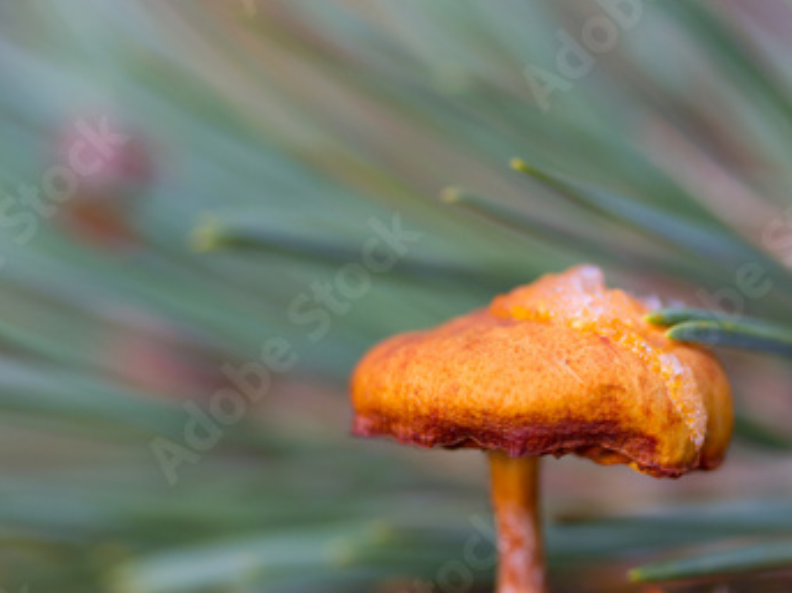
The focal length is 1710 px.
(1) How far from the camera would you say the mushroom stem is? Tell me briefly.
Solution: The scene depth at the mushroom stem is 4.5 inches.
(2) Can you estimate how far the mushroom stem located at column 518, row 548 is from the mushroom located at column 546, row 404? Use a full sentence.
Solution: As the crow flies, the mushroom located at column 546, row 404 to the mushroom stem located at column 518, row 548 is 0.7 inches.
